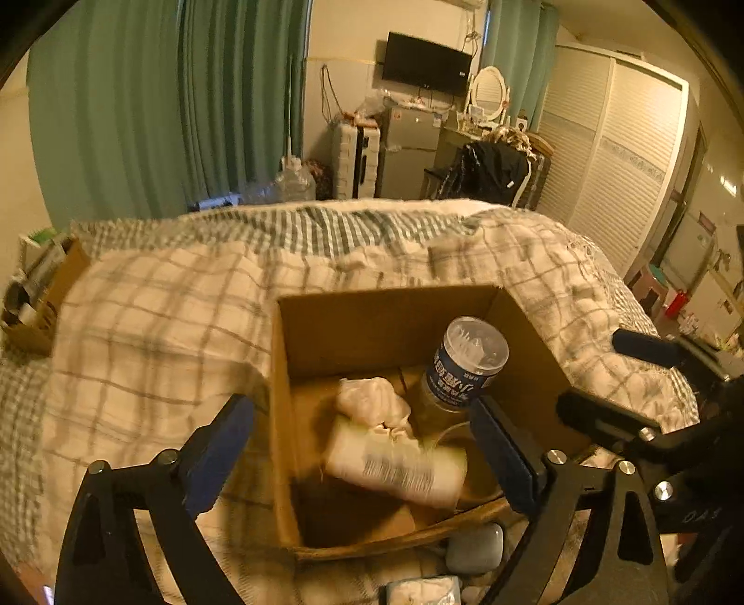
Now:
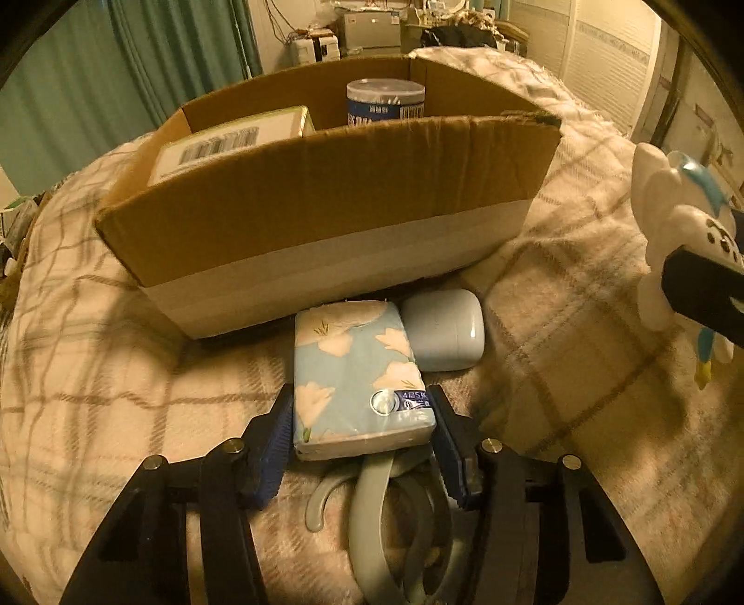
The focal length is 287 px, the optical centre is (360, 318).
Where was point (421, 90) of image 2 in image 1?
[506, 355]
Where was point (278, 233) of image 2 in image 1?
[418, 544]
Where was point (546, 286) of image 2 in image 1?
hidden
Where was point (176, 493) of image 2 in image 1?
on the gripper
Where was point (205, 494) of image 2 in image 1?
on the gripper
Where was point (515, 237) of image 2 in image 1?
hidden
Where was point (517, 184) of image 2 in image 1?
hidden
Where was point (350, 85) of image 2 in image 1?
[449, 336]
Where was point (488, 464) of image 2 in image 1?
on the gripper
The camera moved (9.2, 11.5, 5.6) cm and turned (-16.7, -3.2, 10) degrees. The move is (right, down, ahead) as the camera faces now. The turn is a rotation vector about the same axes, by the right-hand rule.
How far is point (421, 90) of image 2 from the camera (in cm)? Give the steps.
Same point in image 1: (506, 355)
Lens distortion: too large to triangulate
Depth by eye: about 16.4 cm
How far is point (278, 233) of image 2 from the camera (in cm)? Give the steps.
Same point in image 1: (418, 544)
Lens distortion: too large to triangulate
Depth by eye: about 10.1 cm
